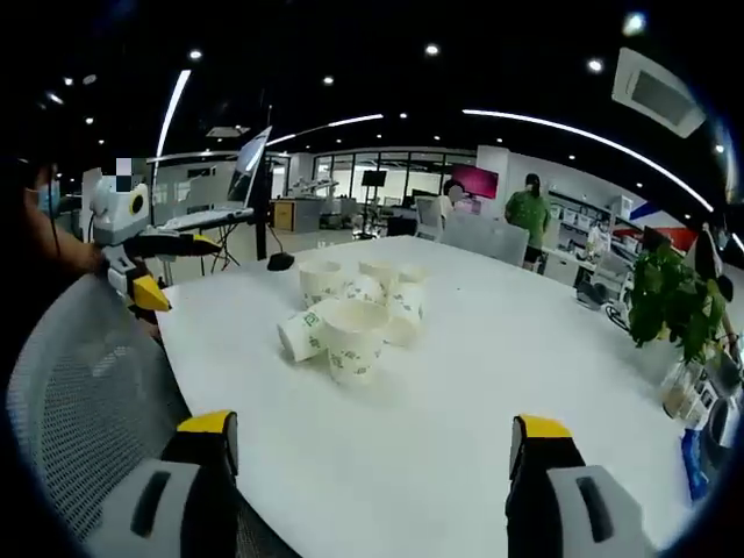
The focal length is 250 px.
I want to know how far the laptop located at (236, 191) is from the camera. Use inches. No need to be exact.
Roughly 26in.
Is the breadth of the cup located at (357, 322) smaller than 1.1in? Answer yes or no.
No
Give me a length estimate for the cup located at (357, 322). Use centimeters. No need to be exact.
About 10cm, I think.
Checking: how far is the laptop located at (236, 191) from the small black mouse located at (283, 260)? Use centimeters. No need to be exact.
~32cm
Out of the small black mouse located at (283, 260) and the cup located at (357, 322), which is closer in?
Pretty sure it's the cup.
